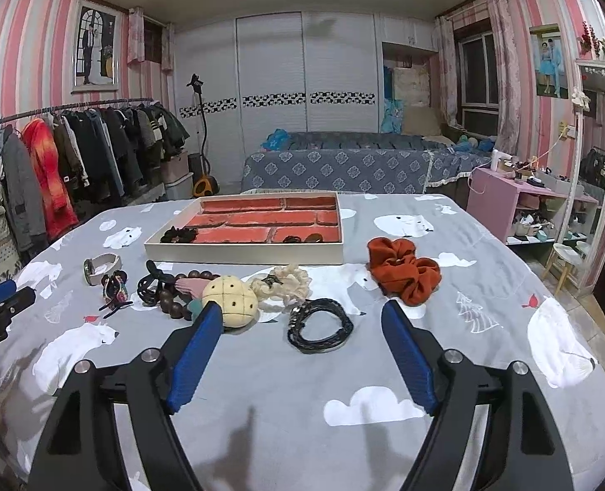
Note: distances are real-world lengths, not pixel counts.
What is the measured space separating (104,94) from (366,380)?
9.782ft

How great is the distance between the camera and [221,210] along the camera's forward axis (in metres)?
0.586

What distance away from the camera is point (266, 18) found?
8.158 feet

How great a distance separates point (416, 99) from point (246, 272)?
3899 mm

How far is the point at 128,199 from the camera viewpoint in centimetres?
185.3

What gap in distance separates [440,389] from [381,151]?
1732 mm

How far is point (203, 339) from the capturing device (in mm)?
89

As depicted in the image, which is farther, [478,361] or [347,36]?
[347,36]

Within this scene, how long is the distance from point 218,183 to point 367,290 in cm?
364.7

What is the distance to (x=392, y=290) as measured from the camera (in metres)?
0.286

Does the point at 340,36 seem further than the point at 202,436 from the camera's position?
Yes

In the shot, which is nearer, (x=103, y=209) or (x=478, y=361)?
(x=478, y=361)

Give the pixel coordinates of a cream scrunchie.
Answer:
[285, 284]

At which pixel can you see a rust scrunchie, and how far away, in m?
[404,276], 0.275 m

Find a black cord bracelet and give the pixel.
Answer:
[321,326]

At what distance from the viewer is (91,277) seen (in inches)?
12.56

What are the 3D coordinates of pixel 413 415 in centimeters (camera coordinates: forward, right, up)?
(15.5, 8.8, -13.5)

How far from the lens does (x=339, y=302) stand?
289mm

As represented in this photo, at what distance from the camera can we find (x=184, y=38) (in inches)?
99.82

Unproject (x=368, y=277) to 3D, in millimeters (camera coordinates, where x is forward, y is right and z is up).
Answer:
(325, 86, -41)
